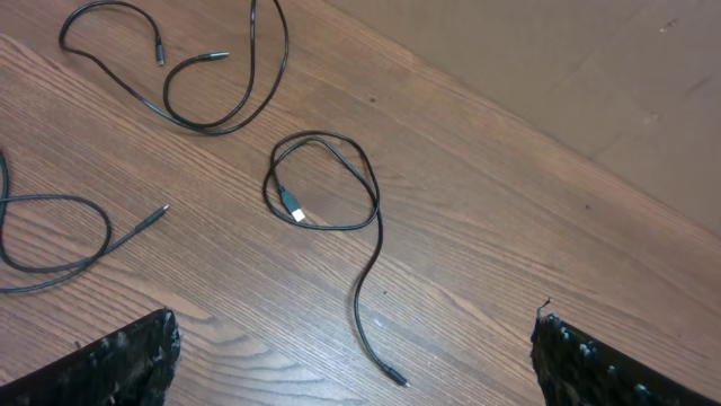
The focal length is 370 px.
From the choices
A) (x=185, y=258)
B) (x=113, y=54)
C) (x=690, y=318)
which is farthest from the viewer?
(x=690, y=318)

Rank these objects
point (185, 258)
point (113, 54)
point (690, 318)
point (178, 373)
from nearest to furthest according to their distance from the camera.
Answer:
1. point (178, 373)
2. point (185, 258)
3. point (113, 54)
4. point (690, 318)

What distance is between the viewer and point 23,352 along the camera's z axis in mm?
326

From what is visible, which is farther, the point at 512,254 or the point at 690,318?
the point at 690,318

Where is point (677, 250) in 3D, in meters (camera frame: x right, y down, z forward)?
(0.548, 0.082, 0.628)

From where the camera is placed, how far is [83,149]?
0.42m

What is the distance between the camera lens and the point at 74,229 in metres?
0.38

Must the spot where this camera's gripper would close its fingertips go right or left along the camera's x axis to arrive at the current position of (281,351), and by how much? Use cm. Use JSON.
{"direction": "left", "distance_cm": 8.4}

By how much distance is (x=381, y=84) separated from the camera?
60.0 cm

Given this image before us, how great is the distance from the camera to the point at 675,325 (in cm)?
55.4

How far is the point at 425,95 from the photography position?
0.62 m

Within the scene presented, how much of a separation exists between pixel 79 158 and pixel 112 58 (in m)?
0.16

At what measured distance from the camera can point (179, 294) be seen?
38.2cm

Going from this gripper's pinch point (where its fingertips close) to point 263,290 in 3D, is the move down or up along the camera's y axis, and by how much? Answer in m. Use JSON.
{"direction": "down", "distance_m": 0.063}

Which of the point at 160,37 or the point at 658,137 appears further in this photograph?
the point at 658,137

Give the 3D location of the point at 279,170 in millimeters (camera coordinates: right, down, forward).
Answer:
(-106, -43, 478)

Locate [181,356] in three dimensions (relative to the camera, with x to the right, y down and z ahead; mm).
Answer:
(-177, 151, 359)

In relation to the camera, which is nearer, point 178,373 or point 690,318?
point 178,373

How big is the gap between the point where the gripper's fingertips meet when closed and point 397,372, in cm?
35.3

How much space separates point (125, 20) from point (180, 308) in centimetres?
41.5

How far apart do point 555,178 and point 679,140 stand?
0.630 ft

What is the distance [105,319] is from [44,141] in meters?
0.22

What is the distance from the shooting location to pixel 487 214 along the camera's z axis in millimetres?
544

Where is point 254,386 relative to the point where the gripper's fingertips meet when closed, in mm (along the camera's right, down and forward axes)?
(-107, 150, 271)

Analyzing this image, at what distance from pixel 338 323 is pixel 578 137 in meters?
0.54

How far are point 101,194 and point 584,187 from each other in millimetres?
712

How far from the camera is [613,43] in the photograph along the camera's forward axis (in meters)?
0.52
